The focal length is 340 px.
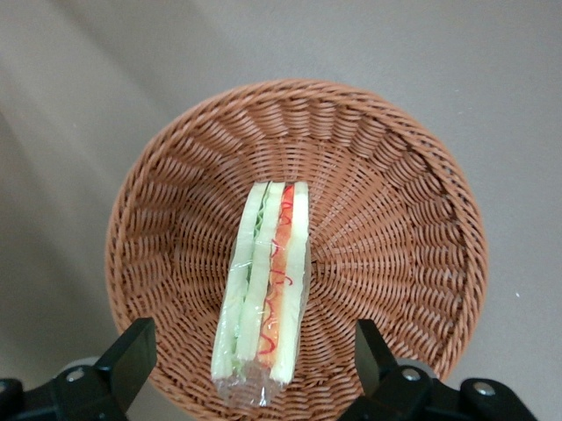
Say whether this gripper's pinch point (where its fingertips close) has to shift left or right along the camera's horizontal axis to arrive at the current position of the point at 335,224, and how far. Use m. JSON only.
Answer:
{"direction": "right", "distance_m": 0.057}

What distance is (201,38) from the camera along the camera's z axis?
0.289 m

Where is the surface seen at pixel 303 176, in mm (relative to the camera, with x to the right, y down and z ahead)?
(17, -33, 290)

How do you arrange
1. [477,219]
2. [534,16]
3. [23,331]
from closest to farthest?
[477,219] → [534,16] → [23,331]

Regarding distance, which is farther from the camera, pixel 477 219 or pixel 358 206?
pixel 358 206

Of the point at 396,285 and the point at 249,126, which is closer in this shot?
the point at 249,126

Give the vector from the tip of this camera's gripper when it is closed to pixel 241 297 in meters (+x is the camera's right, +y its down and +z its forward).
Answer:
(-0.015, 0.000, 0.053)

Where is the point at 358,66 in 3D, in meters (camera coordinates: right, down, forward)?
(0.064, -0.126, 0.288)

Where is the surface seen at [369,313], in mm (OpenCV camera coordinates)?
(77, 88, 304)

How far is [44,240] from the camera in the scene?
1.051 feet

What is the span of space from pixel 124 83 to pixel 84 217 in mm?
128

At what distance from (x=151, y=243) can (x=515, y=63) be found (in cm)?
34.0

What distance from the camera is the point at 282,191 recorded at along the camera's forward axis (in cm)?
26.8

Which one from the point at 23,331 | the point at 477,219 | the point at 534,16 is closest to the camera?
the point at 477,219

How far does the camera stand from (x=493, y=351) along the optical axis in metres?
0.319

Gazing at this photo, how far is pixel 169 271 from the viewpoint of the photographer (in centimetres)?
30.7

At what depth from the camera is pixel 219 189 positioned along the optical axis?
296 millimetres

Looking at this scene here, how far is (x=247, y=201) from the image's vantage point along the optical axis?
27.0 cm

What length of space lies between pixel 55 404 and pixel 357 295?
0.805 feet

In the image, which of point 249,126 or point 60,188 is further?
point 60,188

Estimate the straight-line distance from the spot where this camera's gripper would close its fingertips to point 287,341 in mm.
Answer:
49

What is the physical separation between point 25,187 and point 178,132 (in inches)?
7.06

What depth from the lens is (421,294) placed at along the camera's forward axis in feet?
0.963

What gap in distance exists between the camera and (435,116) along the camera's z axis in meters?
0.291

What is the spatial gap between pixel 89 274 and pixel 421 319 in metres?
0.306

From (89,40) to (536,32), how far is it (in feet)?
1.236

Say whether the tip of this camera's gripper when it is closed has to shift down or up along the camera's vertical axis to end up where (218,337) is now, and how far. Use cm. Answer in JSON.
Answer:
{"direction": "down", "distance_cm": 2.2}
